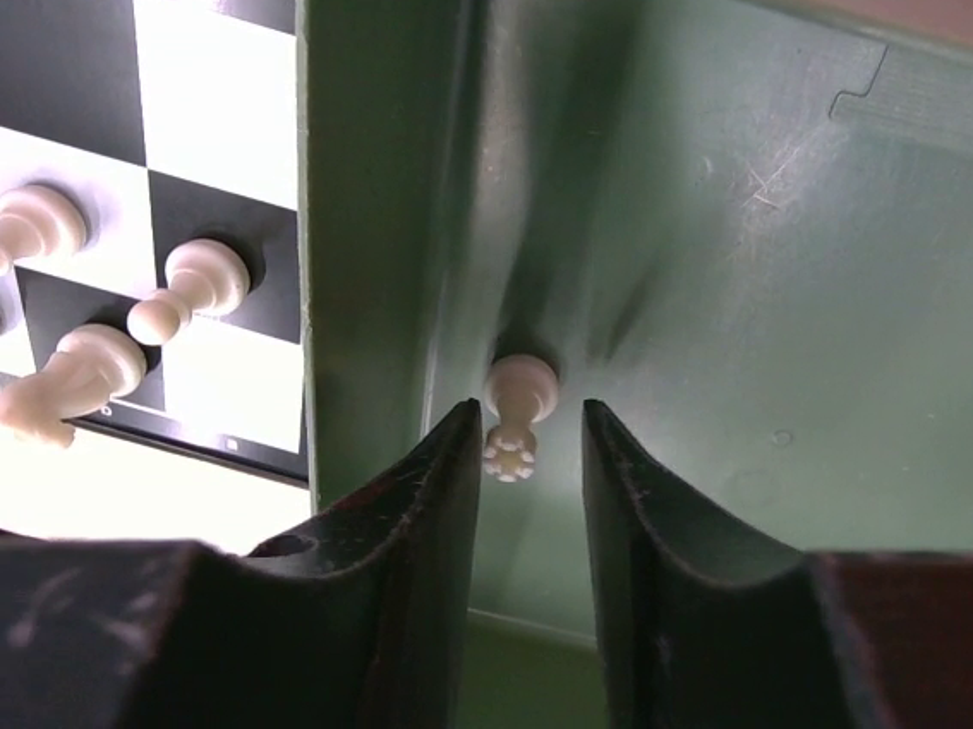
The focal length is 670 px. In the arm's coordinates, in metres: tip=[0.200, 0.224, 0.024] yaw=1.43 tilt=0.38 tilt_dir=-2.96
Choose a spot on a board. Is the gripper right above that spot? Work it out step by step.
Board: at (150, 50)
Spot straight below the gripper: (532, 414)
Gap right in the picture ~ -0.065 m
Gap up in the picture ~ 0.076 m
Picture right, in the arm's axes = (cos(yaw), sin(yaw)) = (cos(1.43), sin(1.43)) = (0.140, 0.990)
Picture up, in the arm's axes = (-sin(yaw), cos(yaw)) = (-0.990, 0.140)
Move = gap right * picture right + gap up * picture up = -0.065 * (0.140, 0.990) + 0.076 * (-0.990, 0.140) = (-0.084, -0.054) m
New position = tip + move = (0.200, 0.224) + (-0.084, -0.054) = (0.116, 0.170) m
Length of the move = sqrt((-0.084)**2 + (-0.054)**2) = 0.100 m
Lined up (within 0.02 m)? 0.100 >= 0.02, so no
